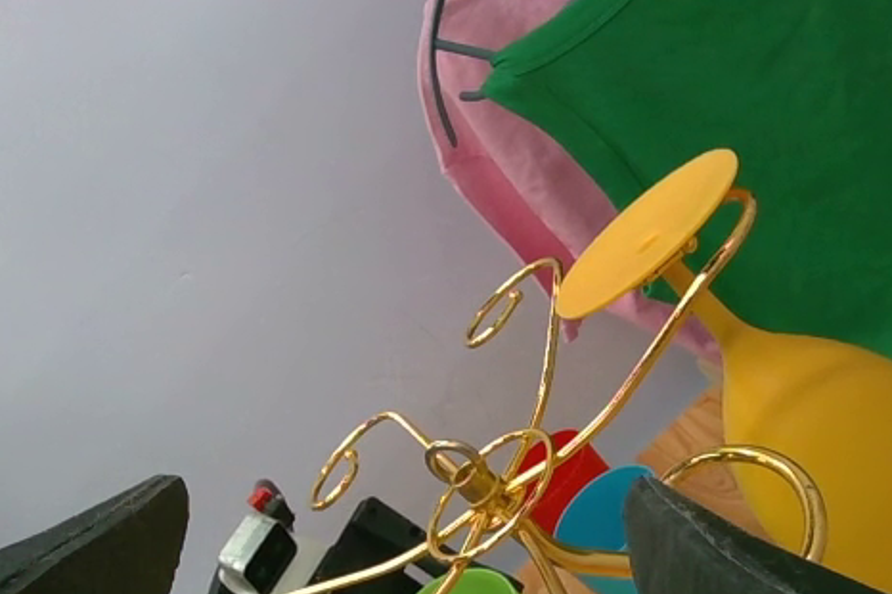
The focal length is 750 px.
Which way must the camera pan, right or left, for the green garment located at column 871, row 77 to arrive at the middle of the frame?
(a) left
(b) right
(b)
Where would you grab the green garment located at column 871, row 77, its left or right side, to pull it in toward the middle of the image?
(a) right
(b) left
(b)
